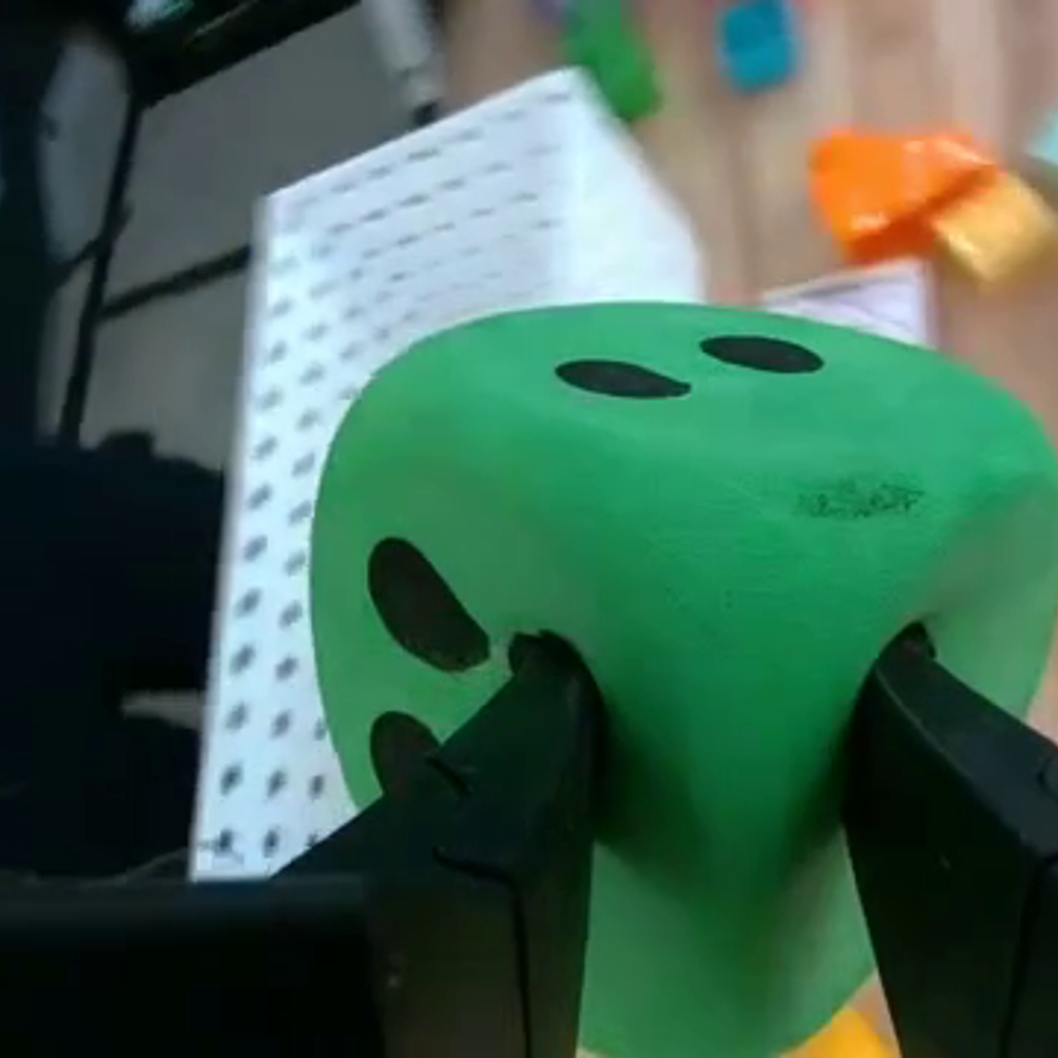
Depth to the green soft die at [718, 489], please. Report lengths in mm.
About 79 millimetres
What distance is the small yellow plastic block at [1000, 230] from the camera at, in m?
About 0.35 metres
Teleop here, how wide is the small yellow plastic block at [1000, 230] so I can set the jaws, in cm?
About 4 centimetres
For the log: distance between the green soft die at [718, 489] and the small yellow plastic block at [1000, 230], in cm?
About 32 centimetres
